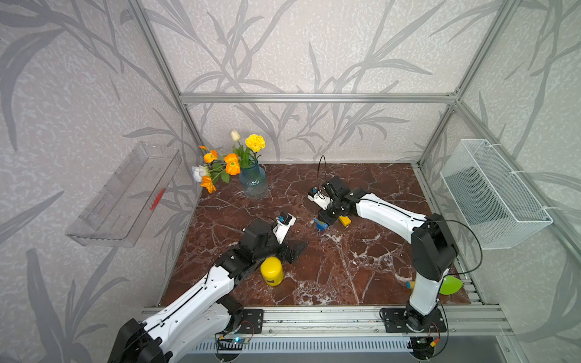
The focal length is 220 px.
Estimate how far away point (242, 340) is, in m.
0.712
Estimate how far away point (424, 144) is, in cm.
118.8
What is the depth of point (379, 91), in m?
0.969
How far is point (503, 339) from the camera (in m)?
0.720
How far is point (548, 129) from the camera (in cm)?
62.5
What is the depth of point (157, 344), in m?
0.403
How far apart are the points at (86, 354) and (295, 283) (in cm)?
59.7
